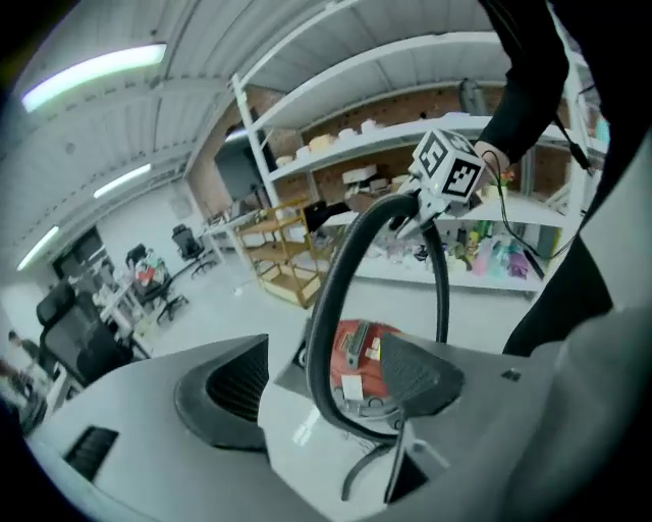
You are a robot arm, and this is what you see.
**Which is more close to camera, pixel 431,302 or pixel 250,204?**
pixel 431,302

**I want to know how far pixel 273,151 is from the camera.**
5.5 feet

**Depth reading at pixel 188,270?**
11.6 feet

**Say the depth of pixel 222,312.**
4.8 feet

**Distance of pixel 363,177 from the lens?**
3.5 feet

